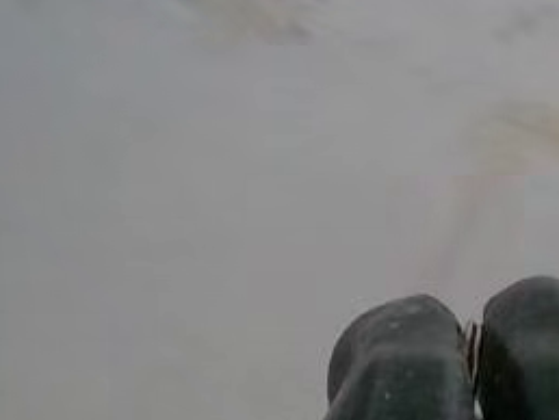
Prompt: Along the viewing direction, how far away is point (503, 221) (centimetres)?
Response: 73.3 cm.

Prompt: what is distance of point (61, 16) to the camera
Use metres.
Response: 0.638 m.

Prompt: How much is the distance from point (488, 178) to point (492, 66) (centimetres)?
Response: 9.4 cm.

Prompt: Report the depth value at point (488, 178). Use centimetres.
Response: 71.5 cm.

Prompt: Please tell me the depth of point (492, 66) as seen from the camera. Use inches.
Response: 26.7 in.

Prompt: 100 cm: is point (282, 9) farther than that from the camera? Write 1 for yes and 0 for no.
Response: 0

